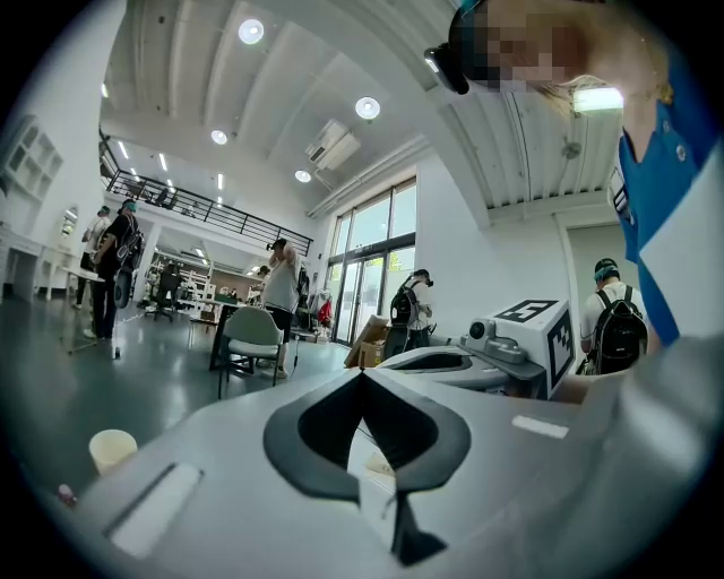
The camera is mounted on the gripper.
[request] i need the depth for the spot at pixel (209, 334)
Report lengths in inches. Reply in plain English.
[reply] Relative to the camera, the spot at pixel (209, 334) sits at a depth of 102.7 inches.
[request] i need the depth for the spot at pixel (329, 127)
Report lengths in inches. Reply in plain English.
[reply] Relative to the camera, the spot at pixel (329, 127) sits at a depth of 134.4 inches.
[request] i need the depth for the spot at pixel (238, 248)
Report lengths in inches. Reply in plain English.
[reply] Relative to the camera, the spot at pixel (238, 248) sits at a depth of 193.5 inches.
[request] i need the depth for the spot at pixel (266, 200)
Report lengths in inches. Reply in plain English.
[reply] Relative to the camera, the spot at pixel (266, 200) sits at a depth of 220.7 inches.
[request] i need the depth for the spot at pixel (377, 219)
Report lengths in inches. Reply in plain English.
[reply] Relative to the camera, the spot at pixel (377, 219) sits at a depth of 185.3 inches.
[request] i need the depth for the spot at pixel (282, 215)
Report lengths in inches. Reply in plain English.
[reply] Relative to the camera, the spot at pixel (282, 215) sits at a depth of 238.0 inches.
